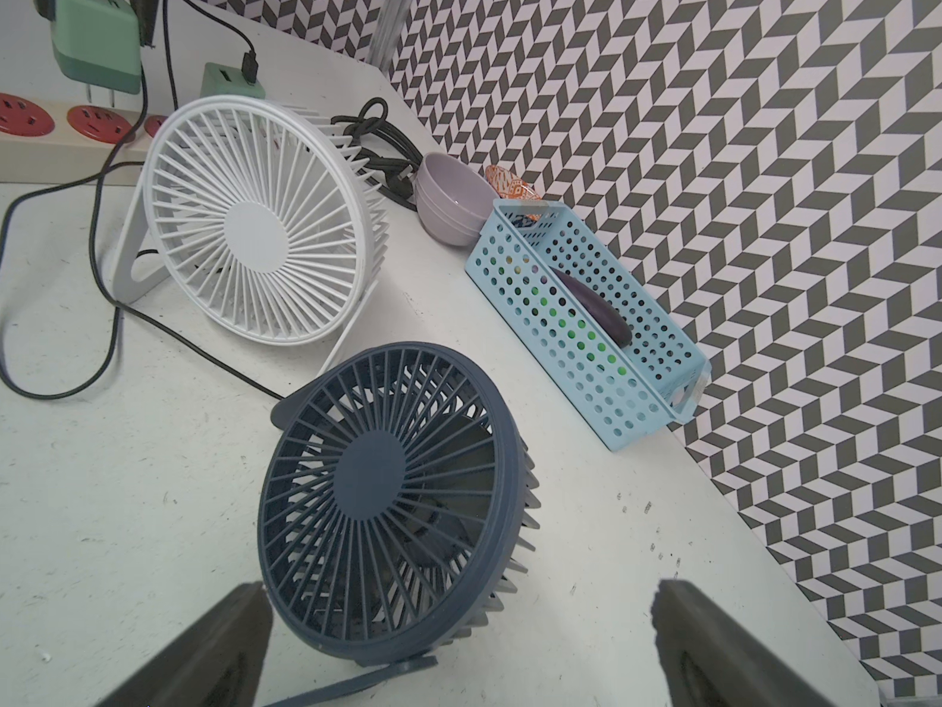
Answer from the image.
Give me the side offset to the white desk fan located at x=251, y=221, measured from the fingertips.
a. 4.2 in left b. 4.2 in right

a. 4.2 in left

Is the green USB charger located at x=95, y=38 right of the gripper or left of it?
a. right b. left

b. left

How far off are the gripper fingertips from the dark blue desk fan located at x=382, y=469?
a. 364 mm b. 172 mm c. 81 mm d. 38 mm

c. 81 mm

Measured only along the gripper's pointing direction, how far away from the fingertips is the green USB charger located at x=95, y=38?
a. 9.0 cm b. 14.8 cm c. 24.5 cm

c. 24.5 cm

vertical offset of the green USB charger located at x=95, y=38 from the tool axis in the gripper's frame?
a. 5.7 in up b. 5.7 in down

a. 5.7 in up

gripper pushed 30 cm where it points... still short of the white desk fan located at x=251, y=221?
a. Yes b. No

b. No

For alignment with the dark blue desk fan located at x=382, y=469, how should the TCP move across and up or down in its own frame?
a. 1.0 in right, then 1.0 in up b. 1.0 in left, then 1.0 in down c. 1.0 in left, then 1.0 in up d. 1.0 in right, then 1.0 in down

b. 1.0 in left, then 1.0 in down

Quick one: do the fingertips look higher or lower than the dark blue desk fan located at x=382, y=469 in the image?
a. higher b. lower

b. lower

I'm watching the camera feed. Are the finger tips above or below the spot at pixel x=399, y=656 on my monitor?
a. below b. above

b. above

